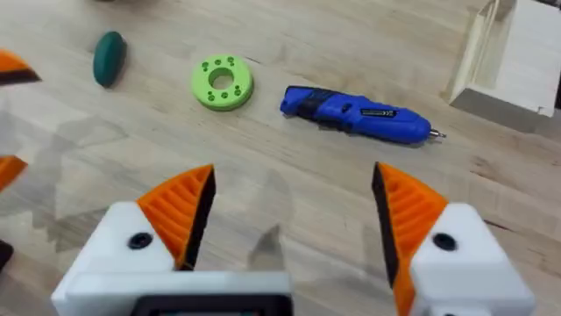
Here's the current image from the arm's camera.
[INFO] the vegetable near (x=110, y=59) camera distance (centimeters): 48
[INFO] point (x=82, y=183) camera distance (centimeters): 44
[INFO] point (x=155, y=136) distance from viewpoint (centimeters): 46
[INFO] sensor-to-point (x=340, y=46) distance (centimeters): 51
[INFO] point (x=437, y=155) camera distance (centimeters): 45
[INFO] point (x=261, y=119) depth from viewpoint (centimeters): 47
